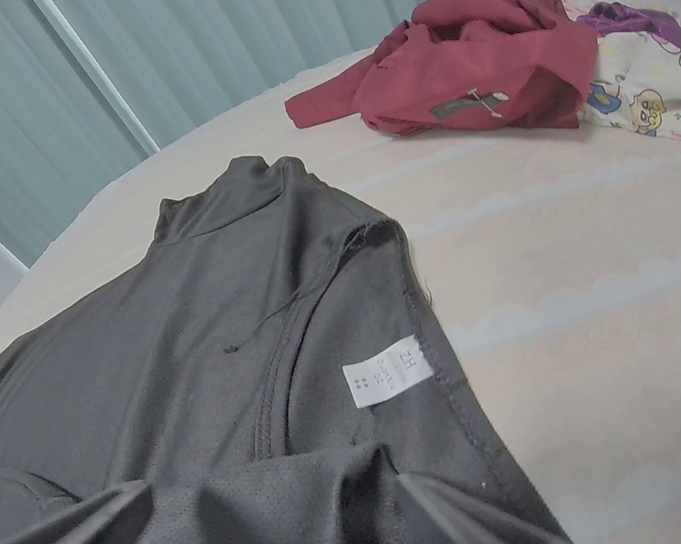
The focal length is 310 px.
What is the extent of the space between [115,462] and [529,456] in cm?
18.8

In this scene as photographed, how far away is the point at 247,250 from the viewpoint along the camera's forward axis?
21.8 centimetres

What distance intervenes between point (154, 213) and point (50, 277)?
0.362 m

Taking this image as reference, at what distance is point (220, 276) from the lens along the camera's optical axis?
0.204m

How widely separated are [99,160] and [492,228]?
194.7 centimetres

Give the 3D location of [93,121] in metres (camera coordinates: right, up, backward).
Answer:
(-1.219, 0.866, -1.229)

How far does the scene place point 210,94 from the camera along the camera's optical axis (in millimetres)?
1304

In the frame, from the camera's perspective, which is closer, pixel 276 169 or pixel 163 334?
pixel 163 334

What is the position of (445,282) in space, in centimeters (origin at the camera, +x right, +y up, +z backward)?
(5.1, -0.4, -14.9)

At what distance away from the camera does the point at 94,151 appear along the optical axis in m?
1.328

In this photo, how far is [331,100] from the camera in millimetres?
385

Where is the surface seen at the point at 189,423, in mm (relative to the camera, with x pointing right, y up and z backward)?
(-71, -73, -124)

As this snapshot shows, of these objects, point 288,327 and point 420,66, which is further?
point 420,66

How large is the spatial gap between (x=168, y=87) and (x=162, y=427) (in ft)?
5.374

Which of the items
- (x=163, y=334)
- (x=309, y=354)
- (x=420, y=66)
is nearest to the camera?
(x=309, y=354)

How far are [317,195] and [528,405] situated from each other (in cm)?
18.0

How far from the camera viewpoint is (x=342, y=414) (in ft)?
0.362

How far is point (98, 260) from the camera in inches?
15.28

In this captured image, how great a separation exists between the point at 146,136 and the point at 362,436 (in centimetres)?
177.4

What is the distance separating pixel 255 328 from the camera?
0.515ft

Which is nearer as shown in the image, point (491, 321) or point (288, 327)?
point (491, 321)

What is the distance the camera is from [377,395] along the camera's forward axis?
4.38 inches

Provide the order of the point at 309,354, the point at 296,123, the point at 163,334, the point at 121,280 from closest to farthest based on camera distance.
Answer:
the point at 309,354
the point at 163,334
the point at 121,280
the point at 296,123
